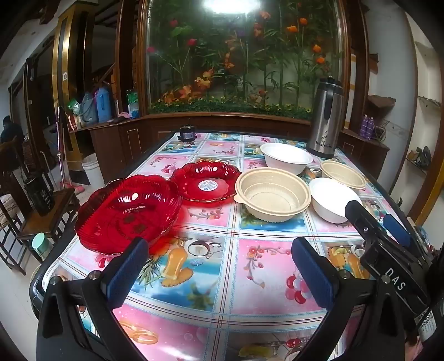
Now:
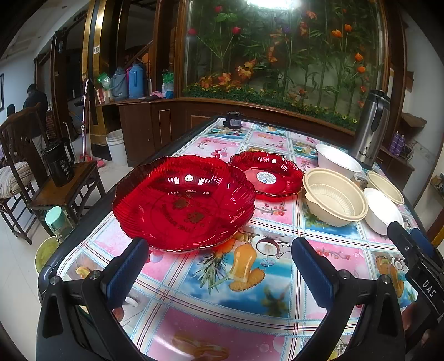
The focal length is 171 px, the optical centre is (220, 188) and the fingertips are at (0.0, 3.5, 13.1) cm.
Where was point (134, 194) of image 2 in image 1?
[94, 215]
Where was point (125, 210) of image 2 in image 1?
[87, 228]
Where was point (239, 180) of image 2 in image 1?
[175, 192]
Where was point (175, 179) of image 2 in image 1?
[124, 198]
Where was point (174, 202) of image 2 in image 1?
[125, 217]
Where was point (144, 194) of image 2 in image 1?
[102, 214]
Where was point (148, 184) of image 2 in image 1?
[105, 205]
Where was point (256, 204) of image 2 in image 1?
[194, 211]
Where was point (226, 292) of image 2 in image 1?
[158, 287]
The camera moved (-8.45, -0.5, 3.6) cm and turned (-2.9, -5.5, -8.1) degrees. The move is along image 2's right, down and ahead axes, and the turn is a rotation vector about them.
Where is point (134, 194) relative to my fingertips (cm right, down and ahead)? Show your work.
In image 1: (94, 215)
Lens distortion: too large to triangulate
Estimated depth ~ 24.4 cm
Right of the camera ~ -13.3 cm
Down from the camera ~ 1.0 cm
Offset = (right, down, depth) - fingertips = (-13.3, 1.0, 24.4) - (0.0, 3.5, 13.1) = (-13.3, -2.5, 11.3) cm
Between the fingers? no
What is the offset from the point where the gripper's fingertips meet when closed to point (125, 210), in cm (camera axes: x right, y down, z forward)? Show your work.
In image 1: (87, 228)
Lens distortion: too large to triangulate
Estimated depth ~ 21.4 cm
Right of the camera ~ -13.3 cm
Down from the camera ~ 3.1 cm
Offset = (right, down, depth) - fingertips = (-13.3, 3.1, 21.4) - (0.0, 3.5, 13.1) = (-13.3, -0.4, 8.3) cm
Between the fingers? no
